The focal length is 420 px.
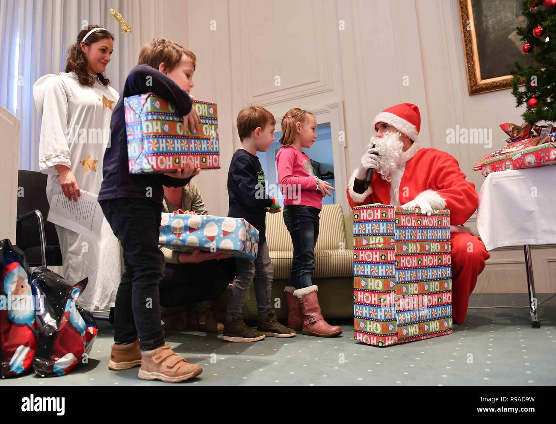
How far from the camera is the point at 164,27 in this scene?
14.5ft

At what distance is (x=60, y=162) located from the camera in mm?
1977

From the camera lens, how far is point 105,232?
225 centimetres

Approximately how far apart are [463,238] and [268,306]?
3.24 ft

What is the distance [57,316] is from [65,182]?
757 mm

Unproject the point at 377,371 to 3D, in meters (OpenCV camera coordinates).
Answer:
(0.30, 0.48, 1.28)

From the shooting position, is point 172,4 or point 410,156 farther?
point 172,4

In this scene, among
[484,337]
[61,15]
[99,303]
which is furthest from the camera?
[61,15]

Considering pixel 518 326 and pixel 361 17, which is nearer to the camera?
pixel 518 326

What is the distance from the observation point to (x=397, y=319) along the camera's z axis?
5.43 feet

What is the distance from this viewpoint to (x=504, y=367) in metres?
1.26

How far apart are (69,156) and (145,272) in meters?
1.04

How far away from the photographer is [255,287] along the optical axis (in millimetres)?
2113

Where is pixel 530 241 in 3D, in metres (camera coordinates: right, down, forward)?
(1.09, 0.13, 1.83)

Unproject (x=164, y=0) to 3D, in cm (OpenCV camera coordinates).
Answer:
(-120, -222, 445)

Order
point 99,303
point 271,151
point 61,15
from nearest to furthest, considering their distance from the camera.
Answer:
point 99,303
point 61,15
point 271,151

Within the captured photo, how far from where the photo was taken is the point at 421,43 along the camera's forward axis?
3.64 meters

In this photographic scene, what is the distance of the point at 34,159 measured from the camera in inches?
129

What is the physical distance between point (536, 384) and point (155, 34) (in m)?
4.45

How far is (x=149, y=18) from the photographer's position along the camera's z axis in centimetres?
441

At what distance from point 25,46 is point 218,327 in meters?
2.80

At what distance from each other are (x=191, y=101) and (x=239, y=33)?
358 centimetres

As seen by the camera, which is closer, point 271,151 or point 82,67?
point 82,67
